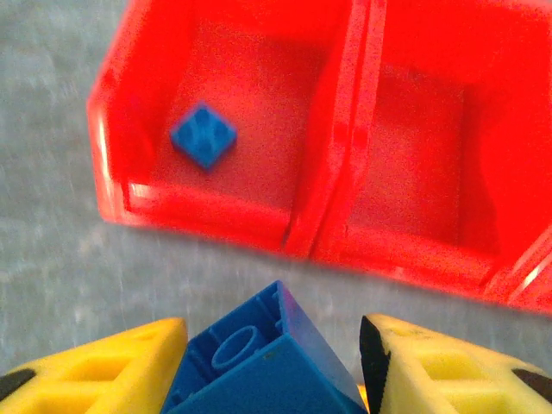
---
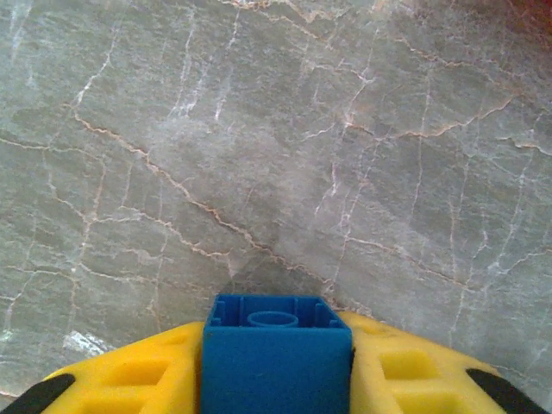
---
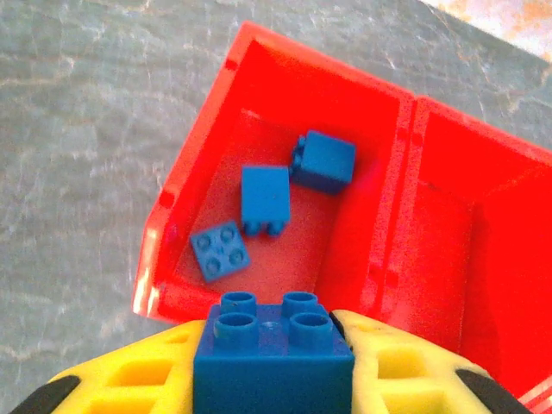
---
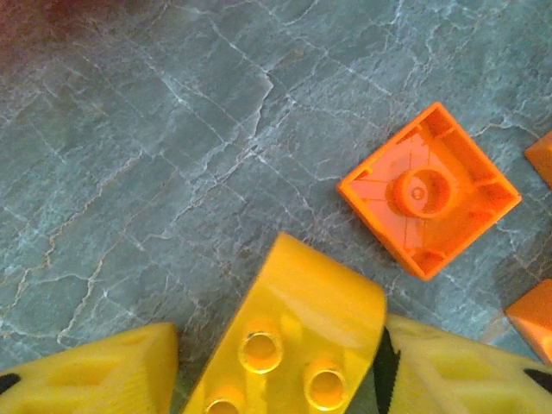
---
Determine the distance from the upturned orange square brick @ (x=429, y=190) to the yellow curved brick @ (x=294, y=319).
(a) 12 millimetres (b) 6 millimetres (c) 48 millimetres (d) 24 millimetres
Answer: c
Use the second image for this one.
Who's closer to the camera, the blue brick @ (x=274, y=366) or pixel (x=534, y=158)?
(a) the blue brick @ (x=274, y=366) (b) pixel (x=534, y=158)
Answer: a
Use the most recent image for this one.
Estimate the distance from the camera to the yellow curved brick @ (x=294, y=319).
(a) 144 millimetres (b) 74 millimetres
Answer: b
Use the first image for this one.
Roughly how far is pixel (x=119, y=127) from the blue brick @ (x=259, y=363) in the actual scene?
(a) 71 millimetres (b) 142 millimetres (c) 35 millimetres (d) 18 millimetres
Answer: b
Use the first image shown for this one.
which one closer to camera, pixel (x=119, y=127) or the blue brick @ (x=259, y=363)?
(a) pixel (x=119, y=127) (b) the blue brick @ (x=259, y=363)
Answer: b
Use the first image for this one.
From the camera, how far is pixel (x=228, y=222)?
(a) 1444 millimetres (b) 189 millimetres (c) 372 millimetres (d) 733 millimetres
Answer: b
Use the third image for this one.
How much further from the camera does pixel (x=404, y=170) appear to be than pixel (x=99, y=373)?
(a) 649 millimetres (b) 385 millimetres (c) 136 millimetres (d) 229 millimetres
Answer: c
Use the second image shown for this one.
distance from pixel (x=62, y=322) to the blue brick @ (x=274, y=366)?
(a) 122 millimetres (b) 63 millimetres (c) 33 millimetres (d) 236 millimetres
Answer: b
